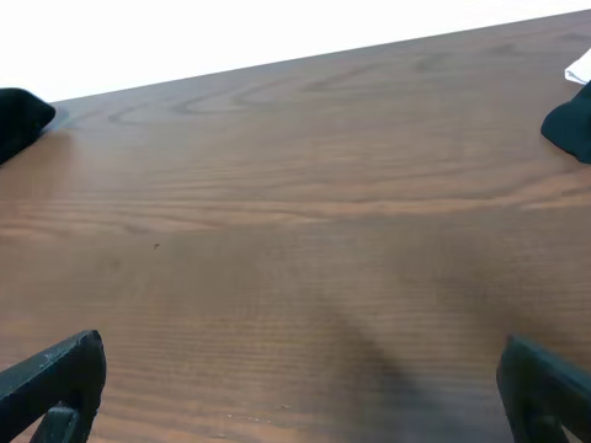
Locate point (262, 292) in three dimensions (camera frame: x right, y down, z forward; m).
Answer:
(-0.024, 0.052, 0.294)

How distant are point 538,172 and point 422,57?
25.3cm

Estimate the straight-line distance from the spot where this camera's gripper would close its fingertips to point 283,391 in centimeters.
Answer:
15.7

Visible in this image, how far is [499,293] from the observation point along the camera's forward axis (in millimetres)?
247

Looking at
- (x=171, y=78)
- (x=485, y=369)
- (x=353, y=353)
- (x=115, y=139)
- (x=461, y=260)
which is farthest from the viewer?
(x=171, y=78)

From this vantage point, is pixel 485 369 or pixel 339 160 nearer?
pixel 485 369

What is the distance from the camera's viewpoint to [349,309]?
266 mm

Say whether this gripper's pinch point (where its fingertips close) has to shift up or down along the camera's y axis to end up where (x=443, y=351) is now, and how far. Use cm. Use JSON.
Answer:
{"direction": "down", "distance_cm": 4.1}

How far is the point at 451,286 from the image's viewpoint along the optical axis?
25.9cm

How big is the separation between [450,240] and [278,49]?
43.1 cm

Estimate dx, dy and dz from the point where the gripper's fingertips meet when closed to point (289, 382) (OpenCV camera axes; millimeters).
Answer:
(-5, 62, 145)

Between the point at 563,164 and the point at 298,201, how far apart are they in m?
0.216

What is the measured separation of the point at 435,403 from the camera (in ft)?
0.693

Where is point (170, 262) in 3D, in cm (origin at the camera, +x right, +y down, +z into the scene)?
(-10.5, 3.5, 33.9)

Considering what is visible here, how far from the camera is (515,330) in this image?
228 millimetres

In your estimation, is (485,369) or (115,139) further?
(115,139)

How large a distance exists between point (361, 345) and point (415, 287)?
0.179ft

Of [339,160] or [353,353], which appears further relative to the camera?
[339,160]

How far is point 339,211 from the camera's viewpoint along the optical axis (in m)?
0.336

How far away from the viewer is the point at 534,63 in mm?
426

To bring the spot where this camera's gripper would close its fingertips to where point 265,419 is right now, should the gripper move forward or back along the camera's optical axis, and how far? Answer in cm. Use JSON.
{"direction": "forward", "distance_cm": 13.2}

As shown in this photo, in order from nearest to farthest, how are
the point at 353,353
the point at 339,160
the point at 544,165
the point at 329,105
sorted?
1. the point at 353,353
2. the point at 544,165
3. the point at 339,160
4. the point at 329,105

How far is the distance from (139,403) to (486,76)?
17.59 inches

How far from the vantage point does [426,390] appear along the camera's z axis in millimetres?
217

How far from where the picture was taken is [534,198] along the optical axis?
0.293m

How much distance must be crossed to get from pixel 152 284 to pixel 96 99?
484 mm

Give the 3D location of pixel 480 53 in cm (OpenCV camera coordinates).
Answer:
(22.2, -20.1, 47.0)
